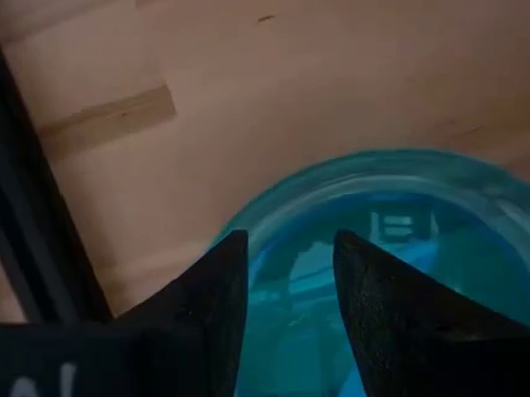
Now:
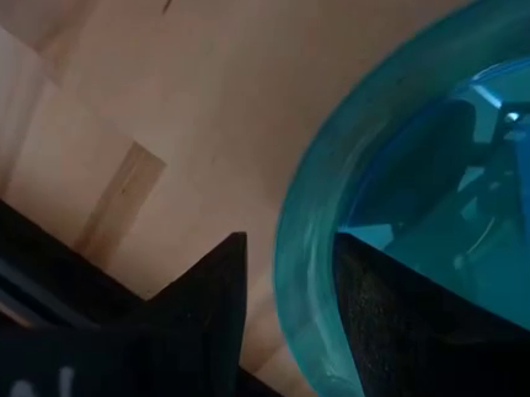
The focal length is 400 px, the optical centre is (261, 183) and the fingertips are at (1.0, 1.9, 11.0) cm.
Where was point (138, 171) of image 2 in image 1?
[150, 107]
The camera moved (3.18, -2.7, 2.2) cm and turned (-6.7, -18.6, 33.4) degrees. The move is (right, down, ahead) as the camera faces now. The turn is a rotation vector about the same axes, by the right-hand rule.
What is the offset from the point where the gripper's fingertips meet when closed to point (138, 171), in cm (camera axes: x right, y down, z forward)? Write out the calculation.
In image 1: (150, 107)
Lens distortion: small
Without the rotation = (150, 107) rotated by (6.7, 18.6, -33.4) degrees = (239, 101)
Shift in x = 239 - 138 = 101 px
Pixels from centre = 239 - 261 = -22 px
Depth = (focal length * move right - pixels from centre * move ahead) / shift = (400 * 3.18 - (-22) * 2.2) / 101 = (1272 - (-48.4)) / 101 = 1320.4 / 101 = 13.1 cm
Right of the camera = (x - centre x) * depth / focal length = (138 - 261) * 13.1 / 400 = -4.0 cm
Down from the camera = (y - centre y) * depth / focal length = (171 - 183) * 13.1 / 400 = -0.4 cm
Offset = (right, down, depth) - fingertips = (-4.0, -0.4, 13.1) - (1.0, 1.9, 11.0) = (-5.0, -2.3, 2.1) cm
Between the fingers? no
